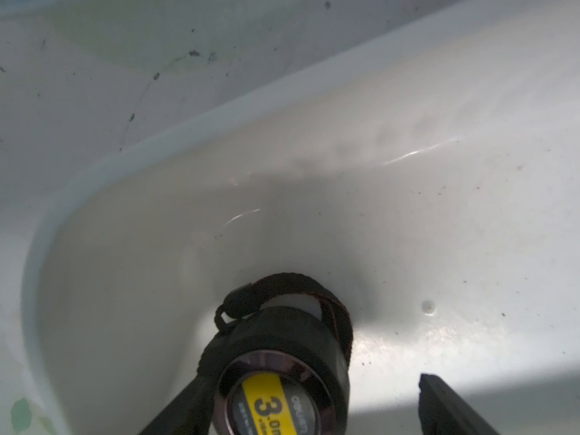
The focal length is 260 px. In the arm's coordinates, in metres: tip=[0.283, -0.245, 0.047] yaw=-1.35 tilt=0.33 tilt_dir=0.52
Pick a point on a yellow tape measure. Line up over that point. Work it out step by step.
Yellow tape measure: pixel (264, 396)
Spot straight below the gripper: (314, 380)
Error right in the image ≈ -0.018 m
Error up in the image ≈ -0.005 m
Image right, in the arm's axes = (cos(yaw), sin(yaw)) = (cos(-1.35), sin(-1.35)) = (0.219, -0.976)
Image up, in the arm's axes = (-sin(yaw), cos(yaw)) = (0.976, 0.219)
Move = error right * image right + error up * image up = -0.018 * (0.219, -0.976) + (-0.005) * (0.976, 0.219) = (-0.009, 0.016) m
New position = tip + move = (0.283, -0.245) + (-0.009, 0.016) = (0.274, -0.229) m
Length of the move = sqrt((-0.009)^2 + 0.016^2) = 0.018 m
Already lined up (within 0.02 m)? 0.018 < 0.02, so yes
